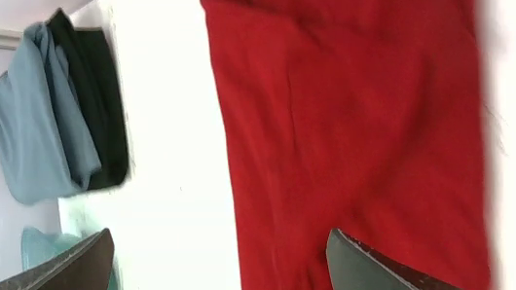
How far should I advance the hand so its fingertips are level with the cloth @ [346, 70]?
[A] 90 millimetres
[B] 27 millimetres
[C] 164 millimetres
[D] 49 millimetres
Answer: C
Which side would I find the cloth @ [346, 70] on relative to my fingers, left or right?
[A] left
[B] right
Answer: B
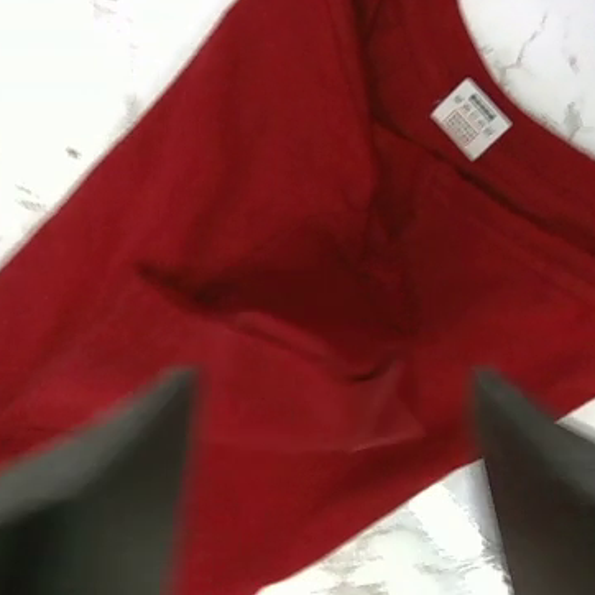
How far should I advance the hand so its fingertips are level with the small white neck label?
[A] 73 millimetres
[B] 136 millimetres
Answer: B
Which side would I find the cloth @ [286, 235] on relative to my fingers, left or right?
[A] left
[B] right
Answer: A
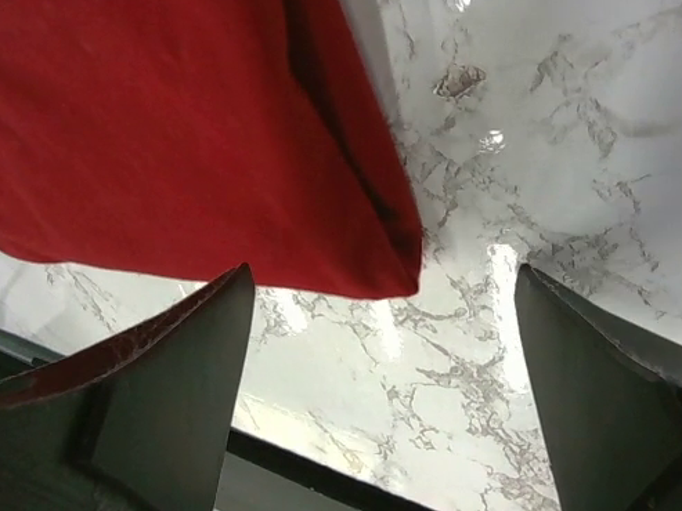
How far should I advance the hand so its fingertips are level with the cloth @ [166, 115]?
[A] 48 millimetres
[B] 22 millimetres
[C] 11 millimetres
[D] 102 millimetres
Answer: A
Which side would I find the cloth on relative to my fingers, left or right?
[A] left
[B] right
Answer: A
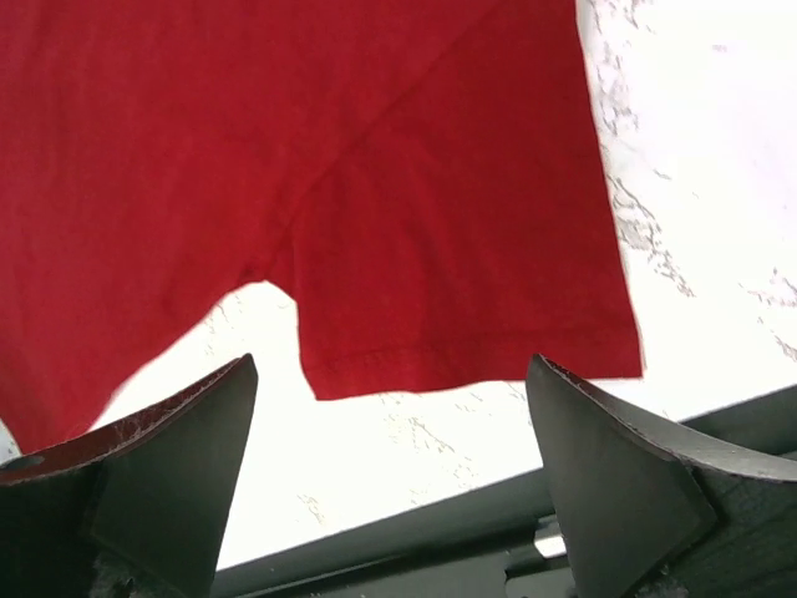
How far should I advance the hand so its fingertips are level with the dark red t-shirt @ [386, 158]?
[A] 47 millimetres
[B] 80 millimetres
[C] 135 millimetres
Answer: C
